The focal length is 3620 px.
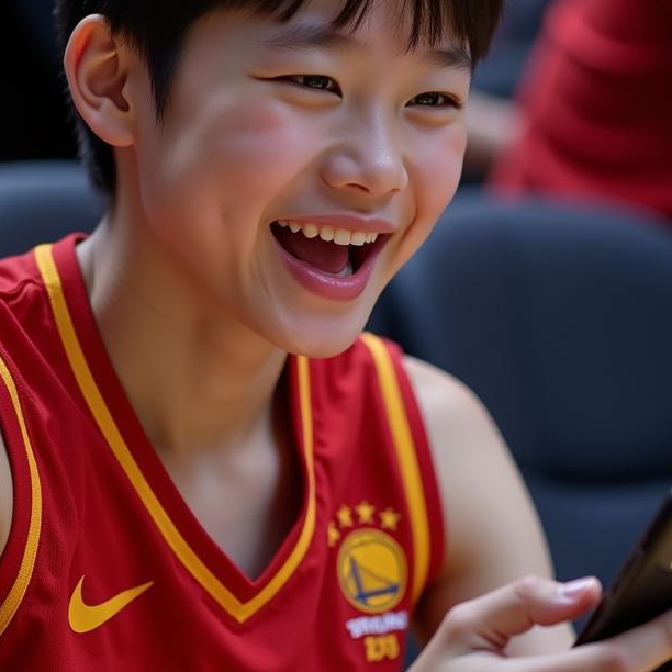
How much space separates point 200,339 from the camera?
2.38 m

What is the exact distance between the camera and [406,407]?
259 cm

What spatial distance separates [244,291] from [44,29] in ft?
8.14

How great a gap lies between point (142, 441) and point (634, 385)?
187 cm

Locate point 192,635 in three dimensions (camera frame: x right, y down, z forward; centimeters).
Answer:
(-9, 19, 225)

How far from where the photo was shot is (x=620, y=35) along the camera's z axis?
4.89 m

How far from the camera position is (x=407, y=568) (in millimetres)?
2523

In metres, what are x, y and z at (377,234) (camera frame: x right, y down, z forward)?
(0.03, -0.06, 2.20)

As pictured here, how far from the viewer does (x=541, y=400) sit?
399 centimetres

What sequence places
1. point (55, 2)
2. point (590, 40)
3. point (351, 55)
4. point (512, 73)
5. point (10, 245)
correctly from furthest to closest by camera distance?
point (512, 73), point (590, 40), point (10, 245), point (55, 2), point (351, 55)

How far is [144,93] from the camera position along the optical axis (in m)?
2.22

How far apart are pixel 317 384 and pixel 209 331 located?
0.74 feet

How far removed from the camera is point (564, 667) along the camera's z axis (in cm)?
185

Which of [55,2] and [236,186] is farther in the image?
[55,2]

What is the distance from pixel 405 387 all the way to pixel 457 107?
0.42 meters

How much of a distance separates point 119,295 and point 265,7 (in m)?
0.33

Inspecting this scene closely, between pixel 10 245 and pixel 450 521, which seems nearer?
pixel 450 521

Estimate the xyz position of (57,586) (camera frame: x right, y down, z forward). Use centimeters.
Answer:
(-16, 15, 214)

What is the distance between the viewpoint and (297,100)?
2.09 metres

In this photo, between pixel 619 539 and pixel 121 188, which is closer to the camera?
pixel 121 188

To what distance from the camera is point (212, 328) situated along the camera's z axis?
2.37 m

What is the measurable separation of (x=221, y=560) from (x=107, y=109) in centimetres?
29

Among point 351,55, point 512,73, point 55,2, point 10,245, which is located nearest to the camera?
point 351,55
